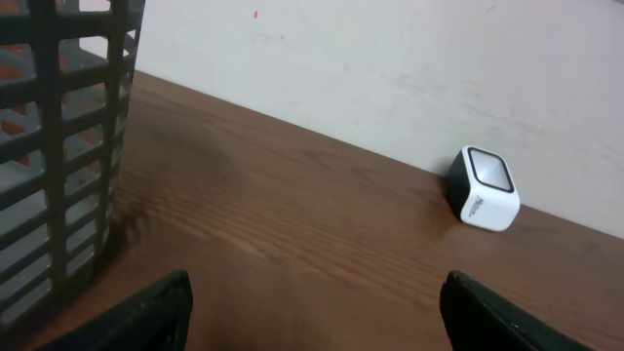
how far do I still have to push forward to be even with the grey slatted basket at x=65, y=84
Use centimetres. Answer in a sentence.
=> Along the tool axis, the grey slatted basket at x=65, y=84 sits beyond the tool tip by 6.9 cm.
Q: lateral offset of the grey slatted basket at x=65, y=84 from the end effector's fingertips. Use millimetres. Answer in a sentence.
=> The lateral move that lines the hand up with the grey slatted basket at x=65, y=84 is 107 mm to the left.
